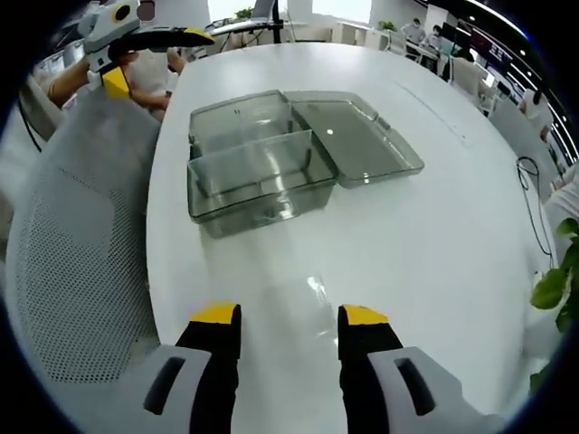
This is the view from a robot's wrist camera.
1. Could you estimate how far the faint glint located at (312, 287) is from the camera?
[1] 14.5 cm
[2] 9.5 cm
[1] 14.5 cm
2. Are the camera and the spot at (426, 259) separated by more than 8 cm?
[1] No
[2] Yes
[2] Yes
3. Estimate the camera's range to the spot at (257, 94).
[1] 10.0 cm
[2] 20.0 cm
[2] 20.0 cm
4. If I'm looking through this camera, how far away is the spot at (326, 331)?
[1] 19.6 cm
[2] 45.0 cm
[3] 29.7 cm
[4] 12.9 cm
[4] 12.9 cm
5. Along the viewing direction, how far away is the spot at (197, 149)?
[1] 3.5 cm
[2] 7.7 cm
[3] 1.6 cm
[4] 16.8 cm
[4] 16.8 cm
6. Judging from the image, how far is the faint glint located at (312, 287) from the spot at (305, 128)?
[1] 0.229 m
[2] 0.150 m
[2] 0.150 m
